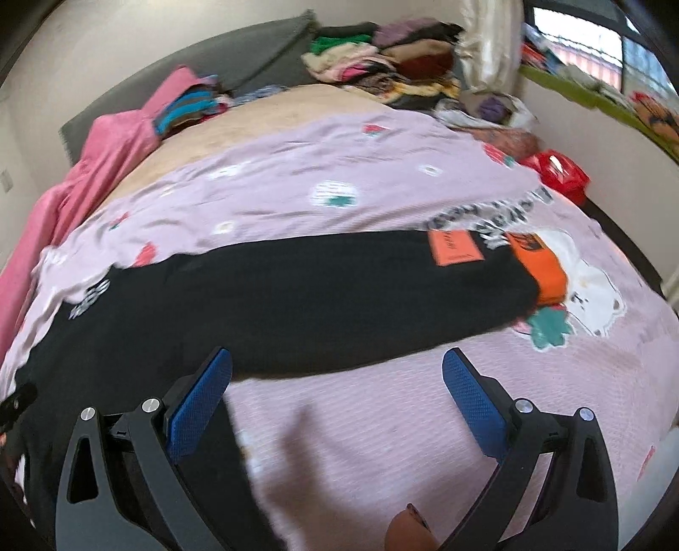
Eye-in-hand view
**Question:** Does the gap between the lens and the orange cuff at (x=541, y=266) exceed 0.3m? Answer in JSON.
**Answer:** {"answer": false}

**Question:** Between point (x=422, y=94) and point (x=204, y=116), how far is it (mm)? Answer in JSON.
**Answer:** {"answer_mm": 1282}

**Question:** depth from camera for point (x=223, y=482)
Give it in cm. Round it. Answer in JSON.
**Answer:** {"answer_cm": 11}

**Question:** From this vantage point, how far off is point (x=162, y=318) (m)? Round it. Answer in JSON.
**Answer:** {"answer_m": 0.20}

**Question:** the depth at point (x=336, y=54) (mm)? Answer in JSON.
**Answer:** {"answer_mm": 1057}

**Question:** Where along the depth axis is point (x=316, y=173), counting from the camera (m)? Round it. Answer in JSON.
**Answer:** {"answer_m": 0.37}

